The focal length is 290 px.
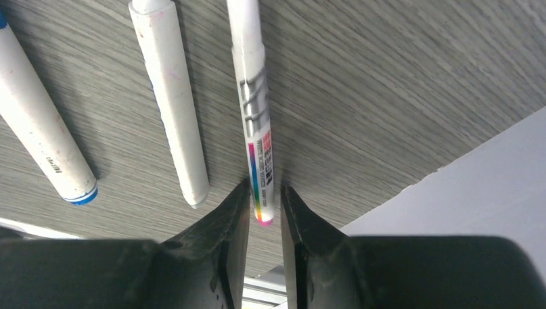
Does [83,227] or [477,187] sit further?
[83,227]

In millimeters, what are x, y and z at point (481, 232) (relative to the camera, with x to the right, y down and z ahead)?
(131, 49, 184)

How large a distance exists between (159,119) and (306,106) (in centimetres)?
5.8

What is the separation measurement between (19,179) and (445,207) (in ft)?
0.731

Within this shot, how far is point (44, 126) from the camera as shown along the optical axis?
0.101m

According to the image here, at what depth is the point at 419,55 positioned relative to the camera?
0.097 meters

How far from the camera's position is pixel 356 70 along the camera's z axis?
3.95 inches

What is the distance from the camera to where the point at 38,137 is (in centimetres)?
10.2

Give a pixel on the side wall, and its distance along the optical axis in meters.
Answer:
(473, 180), 0.145 meters

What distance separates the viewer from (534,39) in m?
0.093

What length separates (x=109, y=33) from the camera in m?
0.089

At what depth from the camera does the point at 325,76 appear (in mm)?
102

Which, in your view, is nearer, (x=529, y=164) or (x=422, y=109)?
(x=422, y=109)

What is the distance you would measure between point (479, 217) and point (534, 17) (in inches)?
4.69

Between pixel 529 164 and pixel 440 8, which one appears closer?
pixel 440 8

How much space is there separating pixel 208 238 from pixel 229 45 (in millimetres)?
59

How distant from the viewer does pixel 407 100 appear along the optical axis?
110mm

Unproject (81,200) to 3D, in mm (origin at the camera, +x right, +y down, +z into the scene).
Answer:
(-87, 21, 130)
